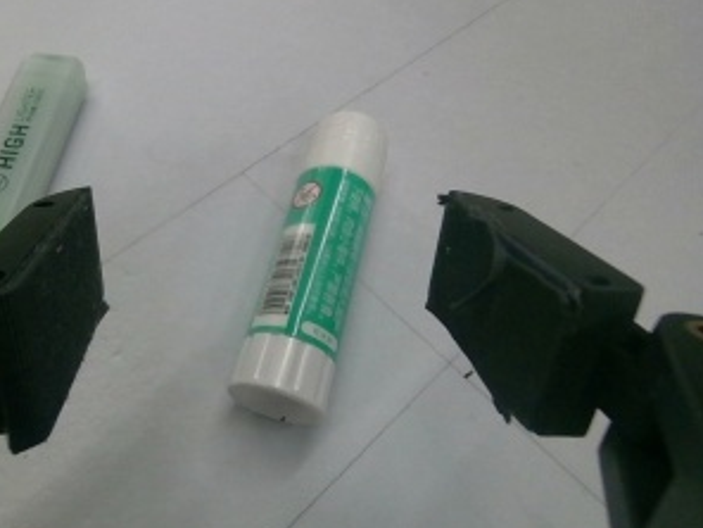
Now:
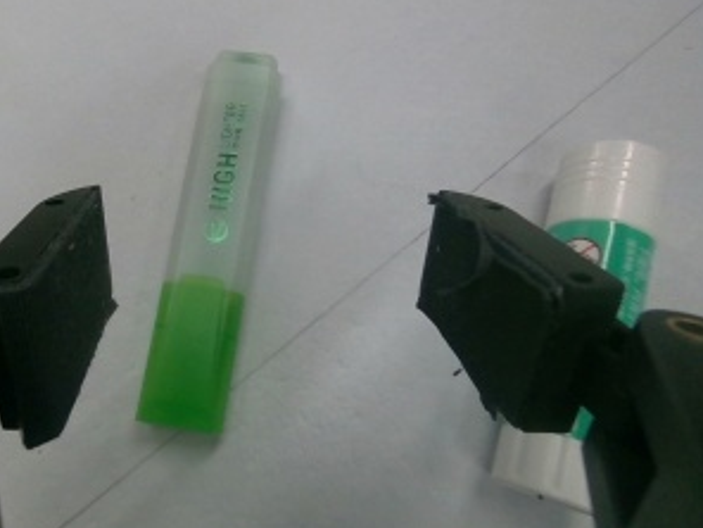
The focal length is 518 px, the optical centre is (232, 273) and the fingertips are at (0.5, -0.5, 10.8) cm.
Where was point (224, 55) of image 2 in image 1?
[35, 56]
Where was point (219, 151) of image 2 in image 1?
[13, 123]
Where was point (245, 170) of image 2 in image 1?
[35, 137]
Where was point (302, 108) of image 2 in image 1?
[107, 106]
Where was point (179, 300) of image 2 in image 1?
out of view
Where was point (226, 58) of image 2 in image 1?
[37, 57]
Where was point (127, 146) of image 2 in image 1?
out of view
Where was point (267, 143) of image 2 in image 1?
[63, 124]
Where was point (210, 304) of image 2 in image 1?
out of view
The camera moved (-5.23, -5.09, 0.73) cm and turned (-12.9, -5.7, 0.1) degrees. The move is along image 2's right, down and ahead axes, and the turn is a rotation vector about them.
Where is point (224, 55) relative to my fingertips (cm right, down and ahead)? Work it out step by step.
Match in image 1: (35, 56)
Lens distortion: small
Corrected for the turn = (35, 56) rotated by (12.9, 5.7, -0.1) degrees = (70, -87)
Parallax in x = 70 - 224 = -154 px
Pixels from centre = 70 - 232 = -162 px
Depth = (focal length * move right - pixels from centre * move ahead) / parallax = (518 * (-5.23) - (-162) * 0.73) / (-154) = (-2709.14 - (-118.26)) / (-154) = -2590.88 / (-154) = 16.8 cm
Right of the camera = (x - centre x) * depth / focal length = (224 - 232) * 16.8 / 518 = -0.3 cm
Down from the camera = (y - centre y) * depth / focal length = (55 - 273) * 16.8 / 518 = -7.1 cm
From the fingertips = (right, down, depth) - fingertips = (-0.3, -7.1, 16.8) - (0.5, -0.5, 10.8) = (-0.8, -6.6, 6.0) cm
Between the fingers? no
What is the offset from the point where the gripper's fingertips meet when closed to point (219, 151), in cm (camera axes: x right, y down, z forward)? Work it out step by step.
Match in image 1: (13, 123)
Lens distortion: small
Corrected for the turn = (13, 123) rotated by (12.9, 5.7, -0.1) degrees = (54, -6)
Parallax in x = 54 - 219 = -165 px
Pixels from centre = 54 - 232 = -178 px
Depth = (focal length * move right - pixels from centre * move ahead) / parallax = (518 * (-5.23) - (-178) * 0.73) / (-165) = (-2709.14 - (-129.94)) / (-165) = -2579.2 / (-165) = 15.6 cm
Right of the camera = (x - centre x) * depth / focal length = (219 - 232) * 15.6 / 518 = -0.4 cm
Down from the camera = (y - centre y) * depth / focal length = (151 - 273) * 15.6 / 518 = -3.7 cm
From the fingertips = (right, down, depth) - fingertips = (-0.4, -3.7, 15.6) - (0.5, -0.5, 10.8) = (-0.9, -3.2, 4.8) cm
Between the fingers? no
